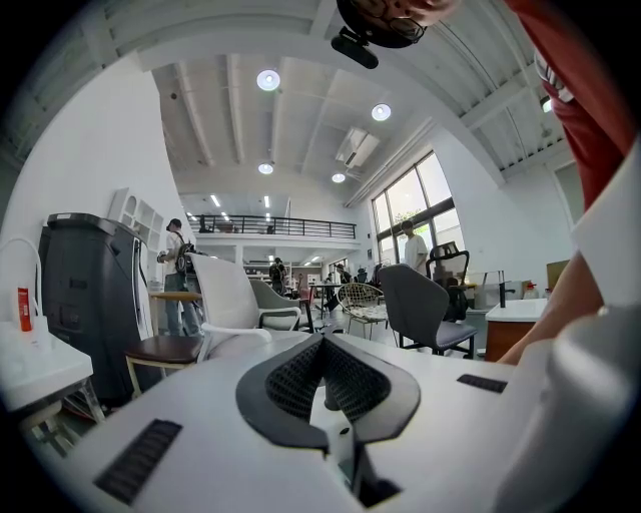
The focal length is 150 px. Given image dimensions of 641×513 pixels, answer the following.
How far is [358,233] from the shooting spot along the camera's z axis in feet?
20.775

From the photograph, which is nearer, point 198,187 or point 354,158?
point 354,158

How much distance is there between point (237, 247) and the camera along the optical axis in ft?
16.656

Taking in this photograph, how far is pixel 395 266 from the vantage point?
27.52 inches

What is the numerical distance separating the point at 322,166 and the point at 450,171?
171.92 inches

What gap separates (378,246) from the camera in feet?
18.417

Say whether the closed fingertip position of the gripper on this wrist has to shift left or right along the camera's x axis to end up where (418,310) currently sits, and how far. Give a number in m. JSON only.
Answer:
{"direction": "right", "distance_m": 0.454}

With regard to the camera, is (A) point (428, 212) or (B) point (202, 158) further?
(B) point (202, 158)

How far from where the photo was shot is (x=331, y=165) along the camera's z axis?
532.6cm

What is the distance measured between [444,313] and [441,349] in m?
0.192

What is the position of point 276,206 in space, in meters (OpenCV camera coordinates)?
(-1.774, -2.184, 5.912)

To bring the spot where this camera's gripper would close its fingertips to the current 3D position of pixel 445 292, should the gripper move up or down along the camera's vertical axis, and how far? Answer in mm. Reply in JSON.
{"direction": "down", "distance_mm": 78}

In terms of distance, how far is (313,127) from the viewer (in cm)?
391.6

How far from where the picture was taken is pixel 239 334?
17.07 inches

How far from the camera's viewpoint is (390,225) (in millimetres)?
5109

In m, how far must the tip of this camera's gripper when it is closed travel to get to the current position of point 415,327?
0.773

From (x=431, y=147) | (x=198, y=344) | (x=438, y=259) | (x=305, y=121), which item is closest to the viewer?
(x=198, y=344)

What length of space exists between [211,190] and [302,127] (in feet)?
13.239

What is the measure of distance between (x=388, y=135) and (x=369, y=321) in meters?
5.383

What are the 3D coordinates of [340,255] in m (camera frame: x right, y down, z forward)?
(0.912, -0.179, 6.885)

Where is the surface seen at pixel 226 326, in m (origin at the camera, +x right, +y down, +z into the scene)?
(-0.419, 0.298, 0.588)

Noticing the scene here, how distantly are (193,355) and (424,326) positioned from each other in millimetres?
1049

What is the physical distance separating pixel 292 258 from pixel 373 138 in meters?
5.328

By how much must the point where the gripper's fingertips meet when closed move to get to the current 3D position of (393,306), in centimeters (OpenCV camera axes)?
(41.4, 21.4, 69.8)

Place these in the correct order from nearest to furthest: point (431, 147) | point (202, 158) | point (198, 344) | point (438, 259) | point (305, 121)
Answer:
point (198, 344), point (438, 259), point (431, 147), point (305, 121), point (202, 158)

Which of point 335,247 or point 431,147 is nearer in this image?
point 431,147

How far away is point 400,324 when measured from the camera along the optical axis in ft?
2.540
